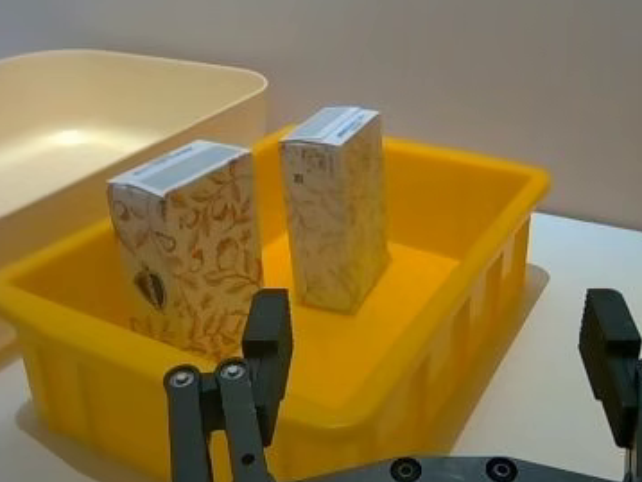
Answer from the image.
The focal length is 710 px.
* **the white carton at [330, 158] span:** 0.112 m
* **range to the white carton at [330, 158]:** 0.353 m
